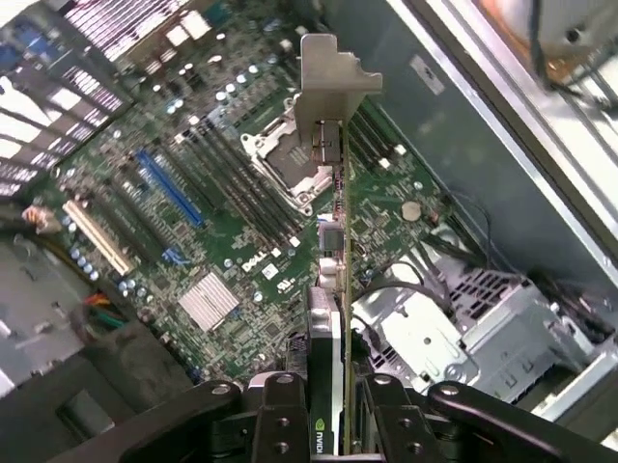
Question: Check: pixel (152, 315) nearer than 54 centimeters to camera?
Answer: yes

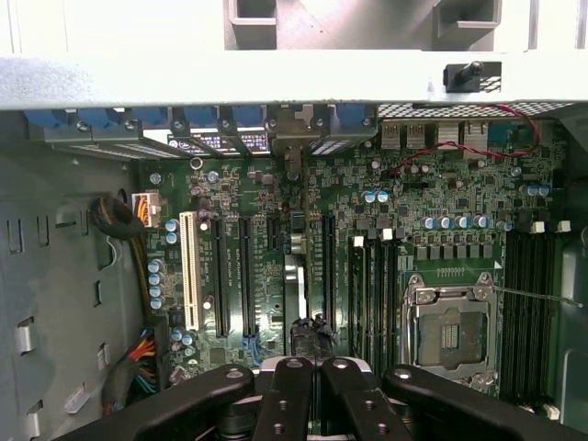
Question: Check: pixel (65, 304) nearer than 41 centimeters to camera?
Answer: yes

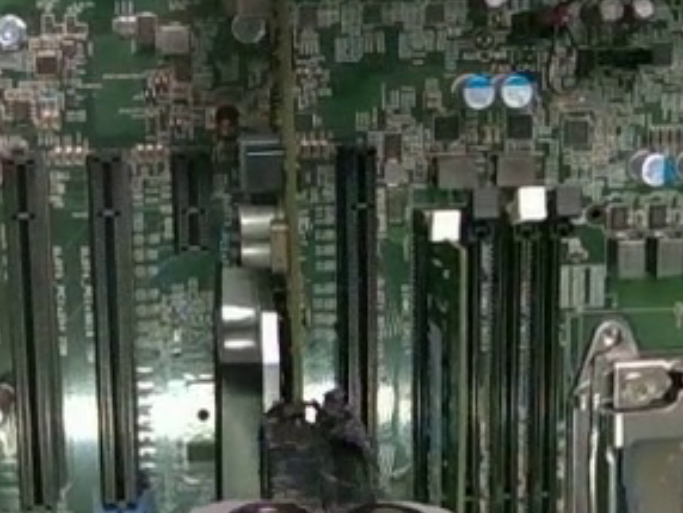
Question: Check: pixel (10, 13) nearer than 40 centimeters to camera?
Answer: yes

